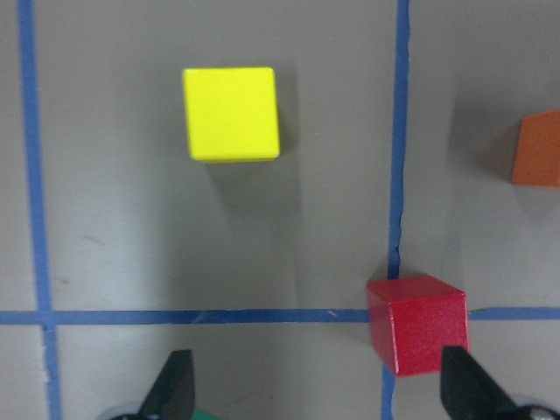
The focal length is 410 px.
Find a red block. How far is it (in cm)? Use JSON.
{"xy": [418, 317], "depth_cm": 25.0}
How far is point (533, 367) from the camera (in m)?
0.312
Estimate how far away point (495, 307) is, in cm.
30.3
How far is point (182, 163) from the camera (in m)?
0.272
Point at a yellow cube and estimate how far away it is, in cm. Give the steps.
Position in the image: (230, 102)
Edges: (228, 68), (234, 161)
Size in the image = √((234 - 228)² + (161 - 68)²) = 93 px
Actual size ≈ 5.3 cm
Distance from the camera = focal length · actual size / size in the image = 410 · 5.3 / 93 = 23.4 cm
